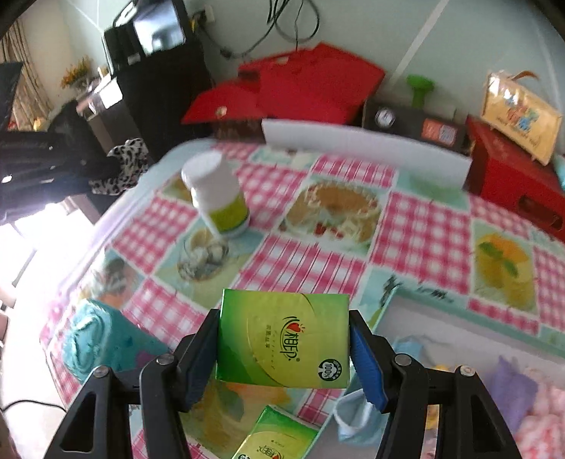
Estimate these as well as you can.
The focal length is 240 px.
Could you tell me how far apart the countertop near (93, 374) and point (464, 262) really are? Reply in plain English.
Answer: I can't see the countertop here.
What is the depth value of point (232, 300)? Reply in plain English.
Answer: Maybe 106 millimetres.
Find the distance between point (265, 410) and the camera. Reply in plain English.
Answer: 138 millimetres, roughly.
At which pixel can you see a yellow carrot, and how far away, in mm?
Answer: I can't see the yellow carrot here.
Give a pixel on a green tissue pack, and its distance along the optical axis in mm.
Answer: (283, 341), 94 millimetres
